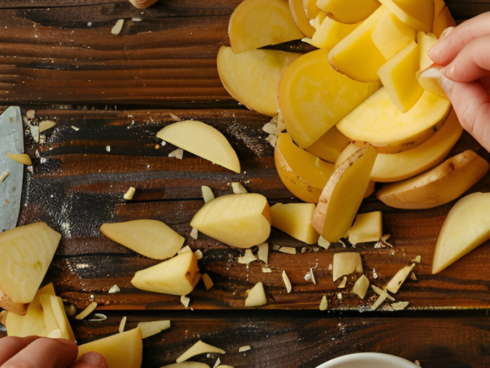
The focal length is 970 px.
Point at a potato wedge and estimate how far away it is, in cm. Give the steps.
Location: (436, 183)
Endpoints: (382, 202), (488, 163)
Span in pixels = √((488 − 382)² + (202 − 163)²) = 113 px
Real span ≈ 5.0 cm
Depth = focal length × real span / span in pixels = 970 × 5.0 / 113 = 42.9 cm
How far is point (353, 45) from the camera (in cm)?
41.8
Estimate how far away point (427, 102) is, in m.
0.419
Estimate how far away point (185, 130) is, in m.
0.448
